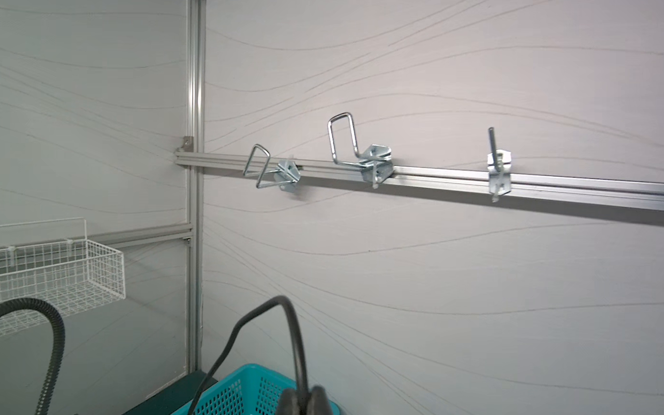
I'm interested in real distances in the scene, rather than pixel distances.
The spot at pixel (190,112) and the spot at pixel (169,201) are 9 inches apart.
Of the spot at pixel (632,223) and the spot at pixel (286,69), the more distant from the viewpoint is the spot at pixel (286,69).
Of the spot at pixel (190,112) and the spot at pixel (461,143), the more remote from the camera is the spot at pixel (190,112).
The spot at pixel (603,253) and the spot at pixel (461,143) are 9 inches apart.
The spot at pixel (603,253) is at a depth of 18 inches.
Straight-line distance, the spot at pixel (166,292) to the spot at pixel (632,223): 36 inches.
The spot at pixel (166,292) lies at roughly 32 inches from the camera.
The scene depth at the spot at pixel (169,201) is 31 inches.
